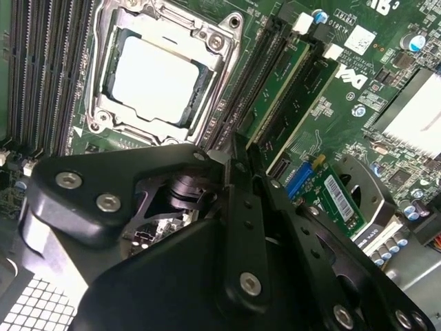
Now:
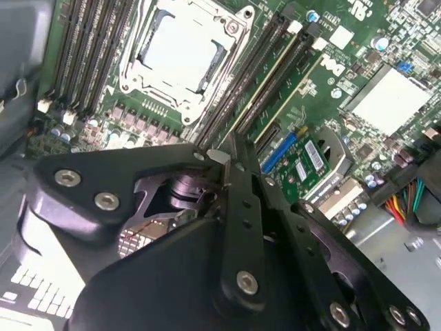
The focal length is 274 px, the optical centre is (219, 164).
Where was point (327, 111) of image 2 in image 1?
[348, 133]
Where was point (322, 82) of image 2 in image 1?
[339, 98]
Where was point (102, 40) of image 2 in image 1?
[58, 73]
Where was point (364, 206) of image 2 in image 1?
[405, 242]
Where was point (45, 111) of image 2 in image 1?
[1, 164]
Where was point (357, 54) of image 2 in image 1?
[383, 59]
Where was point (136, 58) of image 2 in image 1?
[102, 91]
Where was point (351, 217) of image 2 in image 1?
[388, 255]
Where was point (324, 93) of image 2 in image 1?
[342, 112]
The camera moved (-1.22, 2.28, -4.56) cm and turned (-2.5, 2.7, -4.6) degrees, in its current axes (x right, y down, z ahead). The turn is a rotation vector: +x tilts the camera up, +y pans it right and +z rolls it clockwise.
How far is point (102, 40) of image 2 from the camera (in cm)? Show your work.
Match in image 1: (58, 73)
Lens distortion: small
With the camera's turn undone = (58, 73) rotated by (2.5, -2.7, 4.6) degrees = (46, 43)
Disparity in x = 46 - 102 = -56 px
Pixels from centre = 46 - 219 = -173 px
Depth = (focal length * move right - pixels from centre * move ahead) / disparity = (274 * (-1.22) - (-173) * (-4.56)) / (-56) = (-334.28 - 788.88) / (-56) = -1123.16 / (-56) = 20.1 cm
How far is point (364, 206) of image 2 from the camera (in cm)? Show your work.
Match in image 1: (405, 242)
Lens distortion: small
With the camera's turn undone = (405, 242) rotated by (2.5, -2.7, 4.6) degrees = (379, 241)
Disparity in y = 241 - 206 = 35 px
Pixels from centre = 241 - 164 = 77 px
Depth = (focal length * move down - pixels from centre * move ahead) / disparity = (274 * 2.28 - 77 * (-4.56)) / 35 = (624.72 - (-351.12)) / 35 = 975.84 / 35 = 27.9 cm
